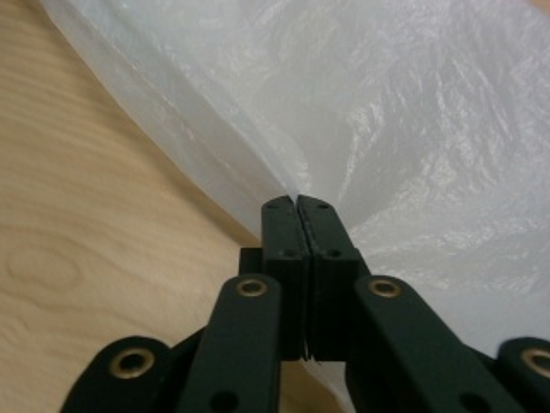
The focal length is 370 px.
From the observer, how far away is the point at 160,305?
11.3 centimetres

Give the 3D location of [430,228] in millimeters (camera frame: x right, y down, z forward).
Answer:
(50, 7, 121)

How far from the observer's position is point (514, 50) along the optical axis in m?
0.192

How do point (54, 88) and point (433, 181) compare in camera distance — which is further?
point (54, 88)

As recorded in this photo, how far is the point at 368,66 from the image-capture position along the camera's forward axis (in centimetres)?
17.5

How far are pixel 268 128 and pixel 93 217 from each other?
0.240 feet

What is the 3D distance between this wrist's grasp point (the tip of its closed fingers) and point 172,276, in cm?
4.1

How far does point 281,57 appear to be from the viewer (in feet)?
0.572

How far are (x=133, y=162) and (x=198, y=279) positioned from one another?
2.19 inches

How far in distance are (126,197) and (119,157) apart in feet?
0.065

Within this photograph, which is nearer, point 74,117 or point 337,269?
point 337,269

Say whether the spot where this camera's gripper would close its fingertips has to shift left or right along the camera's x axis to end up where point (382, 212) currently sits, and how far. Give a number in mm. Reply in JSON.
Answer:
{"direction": "right", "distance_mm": 30}

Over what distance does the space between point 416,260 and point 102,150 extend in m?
0.120

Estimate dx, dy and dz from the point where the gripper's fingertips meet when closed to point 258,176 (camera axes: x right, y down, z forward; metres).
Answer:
(-0.010, -0.016, 0.007)

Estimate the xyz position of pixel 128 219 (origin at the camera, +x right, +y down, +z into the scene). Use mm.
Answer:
(-51, 4, 128)

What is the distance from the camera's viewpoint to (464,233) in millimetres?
121

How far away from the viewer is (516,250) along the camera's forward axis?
0.388 feet

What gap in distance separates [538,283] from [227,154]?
10.2 centimetres

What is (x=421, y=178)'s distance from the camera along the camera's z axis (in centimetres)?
13.7

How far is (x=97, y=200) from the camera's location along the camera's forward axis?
131 millimetres

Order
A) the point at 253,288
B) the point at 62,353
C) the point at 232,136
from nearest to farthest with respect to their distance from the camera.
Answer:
1. the point at 253,288
2. the point at 62,353
3. the point at 232,136

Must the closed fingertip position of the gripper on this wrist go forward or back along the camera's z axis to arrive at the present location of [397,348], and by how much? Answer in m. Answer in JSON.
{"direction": "back", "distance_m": 0.055}

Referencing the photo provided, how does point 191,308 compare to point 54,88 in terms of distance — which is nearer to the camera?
point 191,308

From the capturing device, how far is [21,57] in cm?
17.1

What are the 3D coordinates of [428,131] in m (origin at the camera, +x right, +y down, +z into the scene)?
(0.063, -0.031, 0.155)

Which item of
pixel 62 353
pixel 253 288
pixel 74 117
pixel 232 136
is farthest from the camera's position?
pixel 74 117
